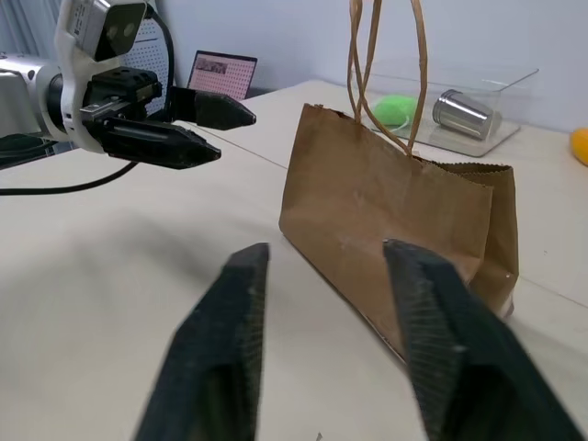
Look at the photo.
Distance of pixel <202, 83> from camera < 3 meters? yes
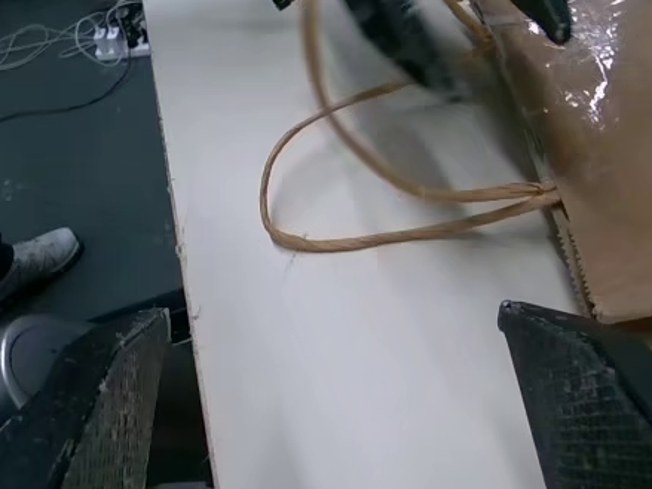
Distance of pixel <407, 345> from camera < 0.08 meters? no
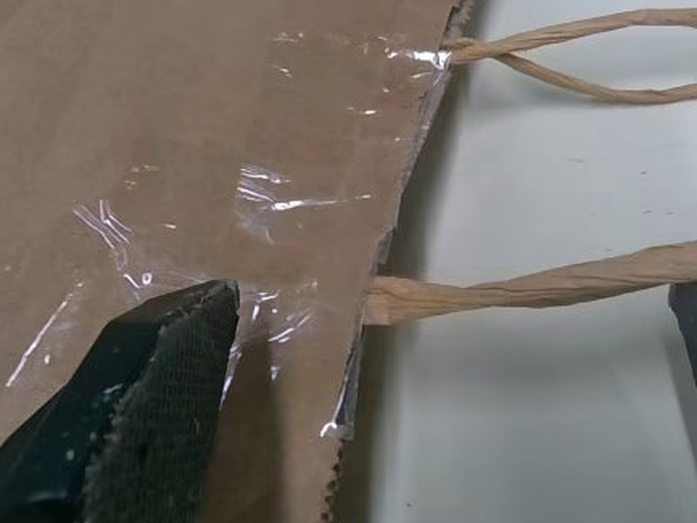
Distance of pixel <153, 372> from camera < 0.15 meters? yes
